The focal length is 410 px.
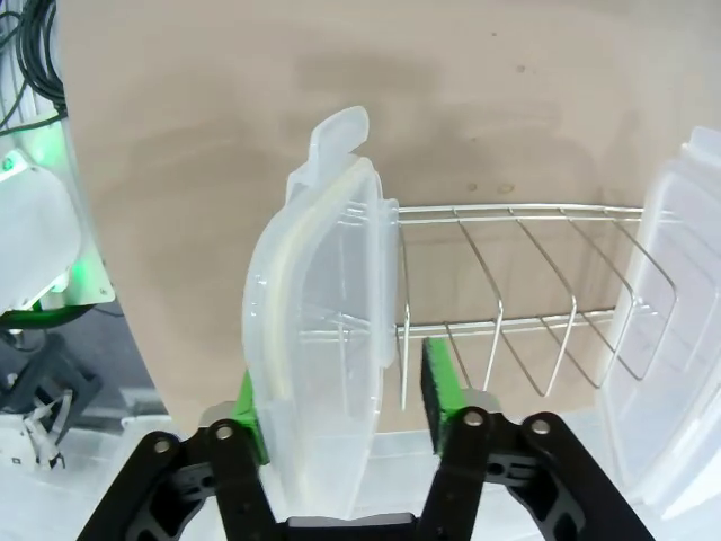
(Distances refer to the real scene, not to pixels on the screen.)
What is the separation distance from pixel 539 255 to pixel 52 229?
0.47 metres

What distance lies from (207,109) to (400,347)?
21.1 cm

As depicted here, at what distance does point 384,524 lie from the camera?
0.07 metres

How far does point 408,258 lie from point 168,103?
7.32 inches

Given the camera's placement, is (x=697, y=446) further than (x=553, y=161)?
No

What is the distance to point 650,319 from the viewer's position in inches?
8.02

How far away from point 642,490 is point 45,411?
5.929 ft

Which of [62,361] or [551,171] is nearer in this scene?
[551,171]

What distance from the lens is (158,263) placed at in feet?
0.88

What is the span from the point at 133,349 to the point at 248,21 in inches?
65.04

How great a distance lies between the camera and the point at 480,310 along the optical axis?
289 millimetres

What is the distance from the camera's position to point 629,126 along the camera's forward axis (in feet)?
0.73

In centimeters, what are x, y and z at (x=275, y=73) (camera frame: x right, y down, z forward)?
(-5.2, -11.9, 21.4)

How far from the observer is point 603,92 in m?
0.21

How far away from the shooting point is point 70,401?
135.2cm

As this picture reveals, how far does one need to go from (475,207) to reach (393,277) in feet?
0.23

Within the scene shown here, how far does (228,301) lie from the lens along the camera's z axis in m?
0.28

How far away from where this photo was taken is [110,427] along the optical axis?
1625 mm

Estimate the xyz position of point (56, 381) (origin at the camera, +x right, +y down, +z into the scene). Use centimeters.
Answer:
(-139.8, 47.0, 143.8)

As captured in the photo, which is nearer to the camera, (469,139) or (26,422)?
(469,139)

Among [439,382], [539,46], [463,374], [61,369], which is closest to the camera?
[439,382]

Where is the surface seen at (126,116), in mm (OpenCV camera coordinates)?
(-155, -105, 220)

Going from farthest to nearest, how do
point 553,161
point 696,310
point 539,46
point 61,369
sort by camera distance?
1. point 61,369
2. point 553,161
3. point 539,46
4. point 696,310
